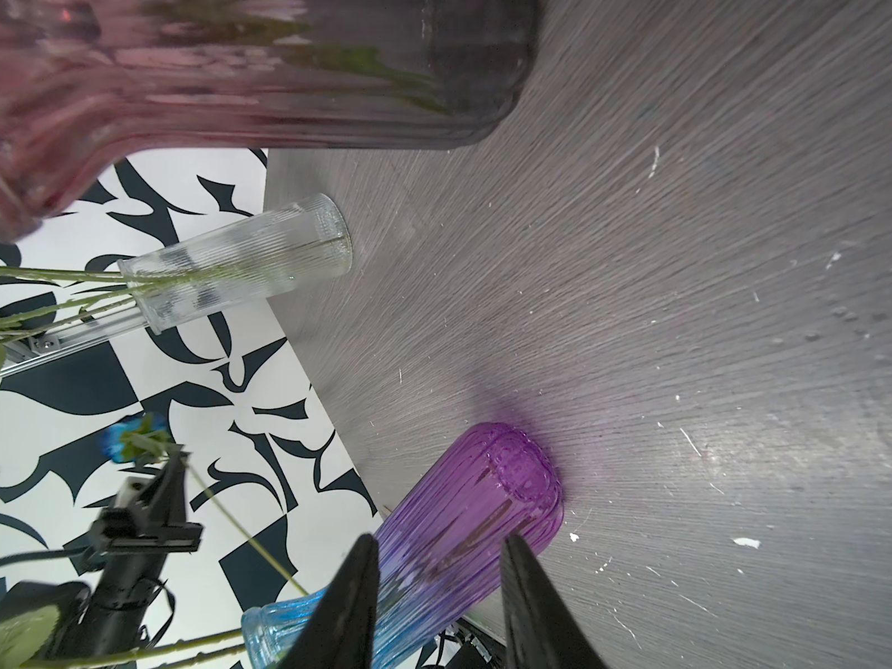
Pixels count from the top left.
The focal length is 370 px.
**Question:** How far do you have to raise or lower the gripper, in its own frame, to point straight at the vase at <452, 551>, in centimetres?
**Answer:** 15.1 down

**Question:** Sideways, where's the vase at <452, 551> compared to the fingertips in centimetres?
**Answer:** 0.9 right

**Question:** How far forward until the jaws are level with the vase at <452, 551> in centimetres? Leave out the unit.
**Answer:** 10.8

